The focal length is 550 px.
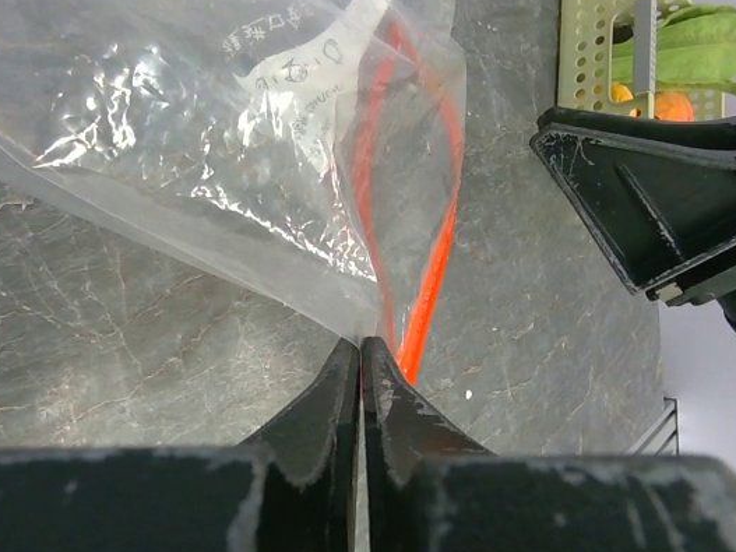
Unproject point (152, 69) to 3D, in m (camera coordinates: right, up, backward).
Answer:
(-0.083, 0.079, -0.208)

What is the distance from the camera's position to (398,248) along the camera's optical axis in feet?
1.037

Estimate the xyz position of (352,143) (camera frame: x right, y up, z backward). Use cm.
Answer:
(-0.8, 6.8, -28.1)

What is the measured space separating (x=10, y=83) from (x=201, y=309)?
0.102m

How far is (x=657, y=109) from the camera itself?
53.5cm

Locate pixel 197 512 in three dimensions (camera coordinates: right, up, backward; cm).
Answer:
(-1.0, -1.4, -3.1)

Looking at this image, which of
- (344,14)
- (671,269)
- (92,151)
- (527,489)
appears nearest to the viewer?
(527,489)

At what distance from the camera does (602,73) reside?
44.9cm

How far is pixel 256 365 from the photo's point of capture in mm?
243

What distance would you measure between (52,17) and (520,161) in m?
0.336

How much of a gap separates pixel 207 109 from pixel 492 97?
24.8 centimetres

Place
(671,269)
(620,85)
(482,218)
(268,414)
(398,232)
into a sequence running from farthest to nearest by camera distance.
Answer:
(620,85), (482,218), (398,232), (268,414), (671,269)

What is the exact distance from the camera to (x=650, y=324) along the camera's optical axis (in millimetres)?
680

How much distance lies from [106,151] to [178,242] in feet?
0.138

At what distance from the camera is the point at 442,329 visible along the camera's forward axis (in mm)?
348

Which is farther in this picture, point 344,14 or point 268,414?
point 344,14

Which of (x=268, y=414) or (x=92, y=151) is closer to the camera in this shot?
(x=92, y=151)

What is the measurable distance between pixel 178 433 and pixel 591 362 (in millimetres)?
433

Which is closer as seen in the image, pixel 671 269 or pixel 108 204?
pixel 108 204

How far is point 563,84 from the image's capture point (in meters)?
0.475

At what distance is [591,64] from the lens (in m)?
0.458

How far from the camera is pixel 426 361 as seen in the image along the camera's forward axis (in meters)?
0.336

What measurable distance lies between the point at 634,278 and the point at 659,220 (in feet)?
0.089
